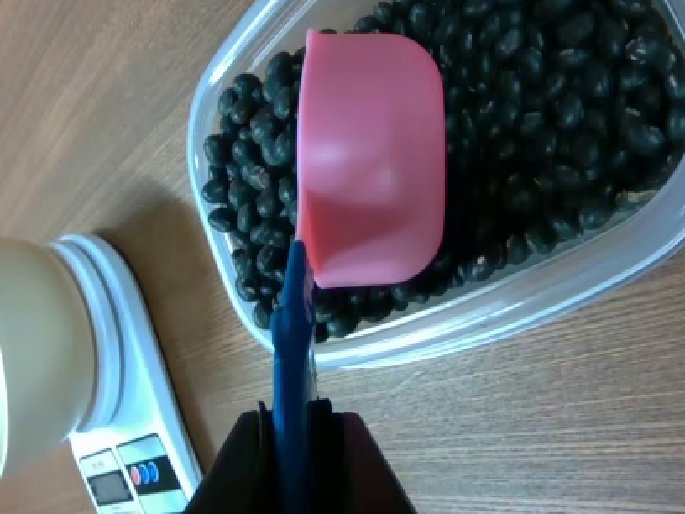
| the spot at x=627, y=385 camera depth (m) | 0.188 |
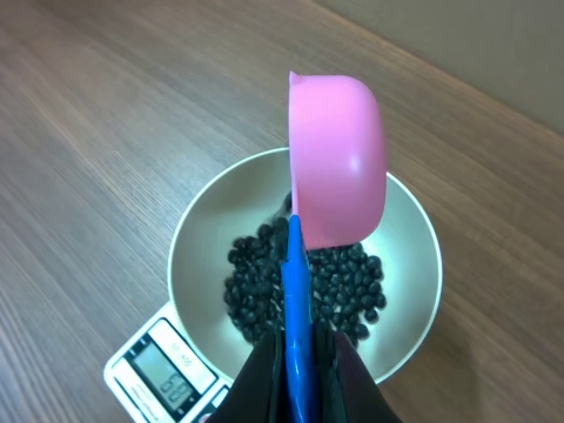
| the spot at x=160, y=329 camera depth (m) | 0.300 |
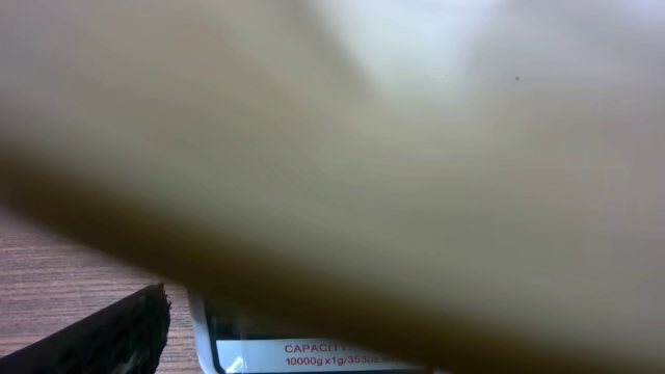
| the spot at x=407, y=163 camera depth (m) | 0.114 |
